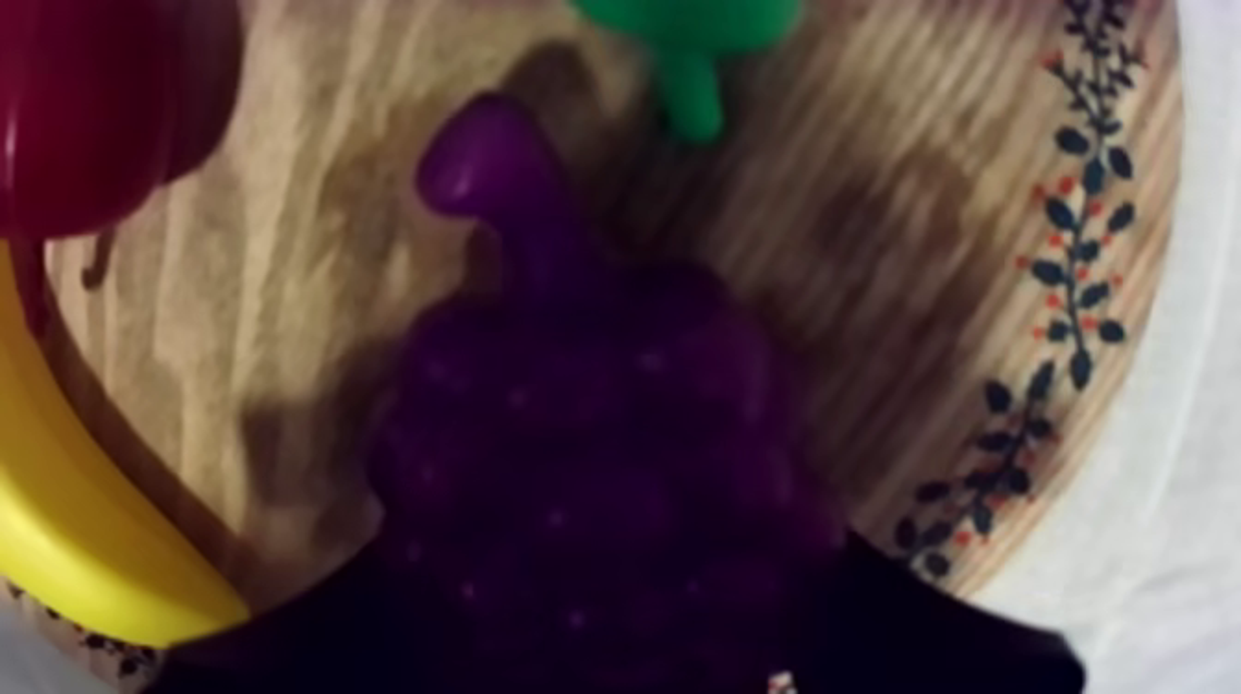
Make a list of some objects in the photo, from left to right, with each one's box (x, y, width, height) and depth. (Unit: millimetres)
1. yellow toy banana: [0, 242, 247, 406], 99 mm
2. round wooden board: [48, 0, 1134, 609], 113 mm

